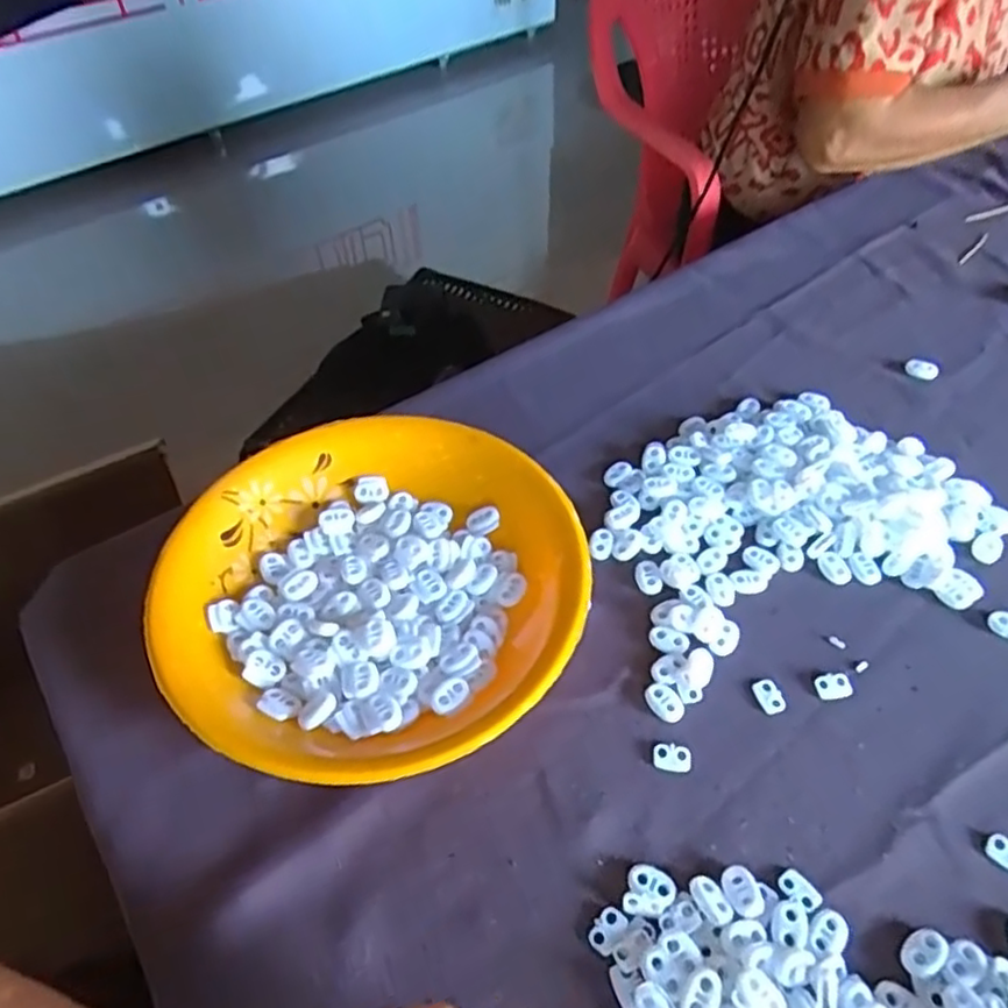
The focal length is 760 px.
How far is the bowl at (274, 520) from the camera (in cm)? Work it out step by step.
Edges: (144, 599), (590, 599)
Real size ≈ 26.1 cm
Apparent size = 590 − 144 = 446 px
Depth = focal length × real size ÷ apparent size = 760 × 26.1 ÷ 446 = 44.5 cm
